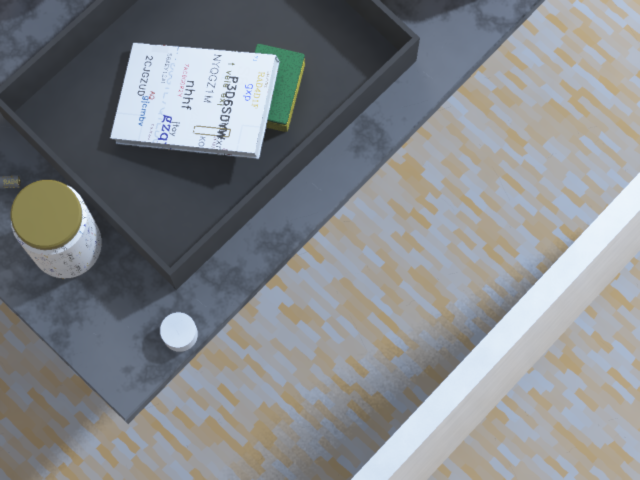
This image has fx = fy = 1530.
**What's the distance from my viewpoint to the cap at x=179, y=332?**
Its depth is about 1.74 m.

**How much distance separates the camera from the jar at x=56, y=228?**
1.65 m or so.

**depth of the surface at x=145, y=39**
1.85 m from the camera.

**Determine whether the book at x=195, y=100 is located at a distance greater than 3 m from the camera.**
no

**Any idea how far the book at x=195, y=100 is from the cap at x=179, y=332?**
The distance is about 0.27 m.

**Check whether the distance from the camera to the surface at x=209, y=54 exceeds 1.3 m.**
yes

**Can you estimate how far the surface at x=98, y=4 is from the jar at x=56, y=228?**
~0.30 m

